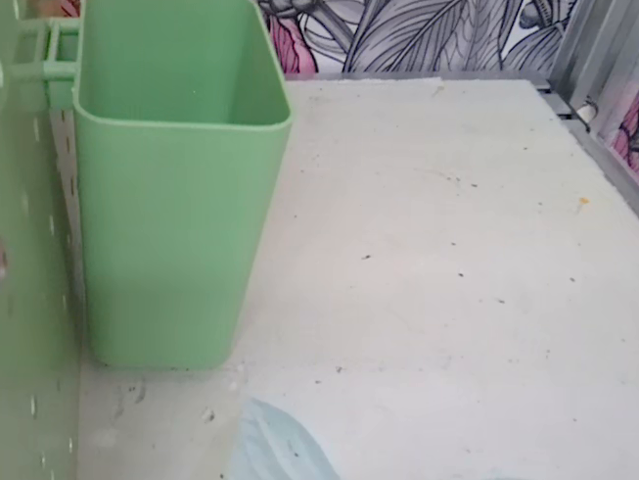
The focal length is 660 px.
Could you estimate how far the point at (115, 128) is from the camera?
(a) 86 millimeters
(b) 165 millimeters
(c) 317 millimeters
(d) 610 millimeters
b
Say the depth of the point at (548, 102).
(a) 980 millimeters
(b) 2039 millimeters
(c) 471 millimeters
c
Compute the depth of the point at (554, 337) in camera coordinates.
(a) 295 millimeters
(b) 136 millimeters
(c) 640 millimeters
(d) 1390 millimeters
a
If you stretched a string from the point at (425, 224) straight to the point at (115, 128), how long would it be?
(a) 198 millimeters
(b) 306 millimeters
a
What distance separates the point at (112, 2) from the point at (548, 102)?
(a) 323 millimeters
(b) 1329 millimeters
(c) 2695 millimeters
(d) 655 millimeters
a
